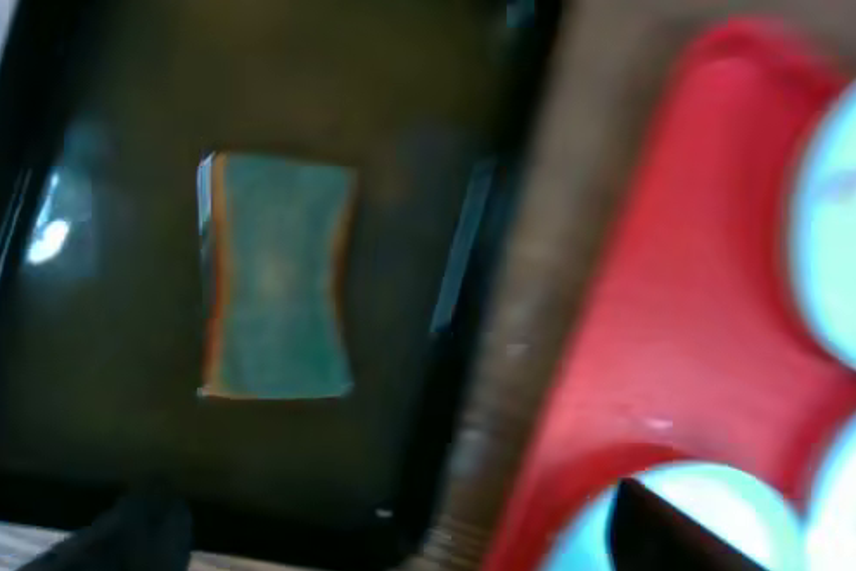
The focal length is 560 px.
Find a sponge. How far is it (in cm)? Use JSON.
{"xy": [275, 275], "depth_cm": 21.0}
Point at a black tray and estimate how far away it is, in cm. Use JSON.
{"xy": [49, 416], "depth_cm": 21.4}
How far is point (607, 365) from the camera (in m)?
0.290
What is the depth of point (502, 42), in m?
0.267
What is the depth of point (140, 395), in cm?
22.4
